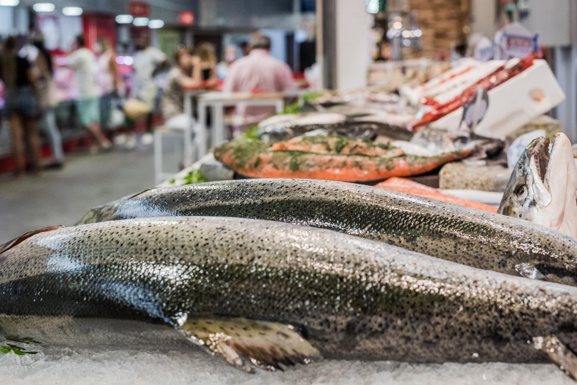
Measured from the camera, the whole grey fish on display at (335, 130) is 2.05 m away.
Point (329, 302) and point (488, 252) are 0.25 m apart.
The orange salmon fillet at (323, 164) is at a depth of 1.72 m.
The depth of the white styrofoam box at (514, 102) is 2.12 m.
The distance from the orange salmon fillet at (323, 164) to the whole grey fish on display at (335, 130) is 0.35 m.
